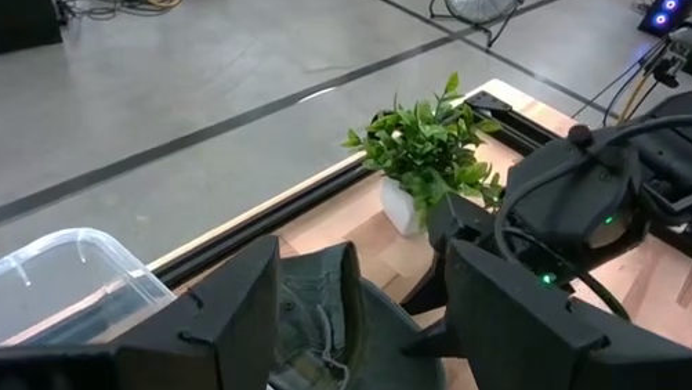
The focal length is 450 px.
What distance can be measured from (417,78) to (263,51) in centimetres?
89.9

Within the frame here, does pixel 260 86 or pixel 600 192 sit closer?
pixel 600 192

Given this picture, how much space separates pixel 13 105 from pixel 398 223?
2.068 m

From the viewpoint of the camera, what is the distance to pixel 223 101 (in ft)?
6.974

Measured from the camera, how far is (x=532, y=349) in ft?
0.237

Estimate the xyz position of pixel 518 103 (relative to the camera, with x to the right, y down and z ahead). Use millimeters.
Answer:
(307, -165, 804)

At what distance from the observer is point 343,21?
115.86 inches

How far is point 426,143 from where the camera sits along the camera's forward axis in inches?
17.96

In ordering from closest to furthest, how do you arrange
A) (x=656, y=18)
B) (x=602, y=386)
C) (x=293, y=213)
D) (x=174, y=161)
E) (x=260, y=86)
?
(x=602, y=386) → (x=293, y=213) → (x=174, y=161) → (x=260, y=86) → (x=656, y=18)

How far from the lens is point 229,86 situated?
7.311 feet

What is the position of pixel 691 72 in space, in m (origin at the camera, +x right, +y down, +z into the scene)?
(0.637, -0.226, 0.836)

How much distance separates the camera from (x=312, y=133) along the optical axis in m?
2.060

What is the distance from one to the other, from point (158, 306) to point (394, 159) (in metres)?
0.280

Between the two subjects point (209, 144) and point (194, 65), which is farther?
point (194, 65)

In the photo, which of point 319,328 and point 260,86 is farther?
point 260,86

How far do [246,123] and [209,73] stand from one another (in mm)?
457

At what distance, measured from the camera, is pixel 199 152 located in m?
1.850

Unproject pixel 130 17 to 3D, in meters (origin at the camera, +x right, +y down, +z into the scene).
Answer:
(-1.282, -1.055, 2.559)

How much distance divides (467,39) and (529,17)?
0.813 metres

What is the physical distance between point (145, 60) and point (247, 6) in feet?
3.028

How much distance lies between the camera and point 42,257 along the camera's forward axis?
0.277m

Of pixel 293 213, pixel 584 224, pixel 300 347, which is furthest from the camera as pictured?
pixel 293 213

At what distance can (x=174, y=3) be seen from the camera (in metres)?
2.774
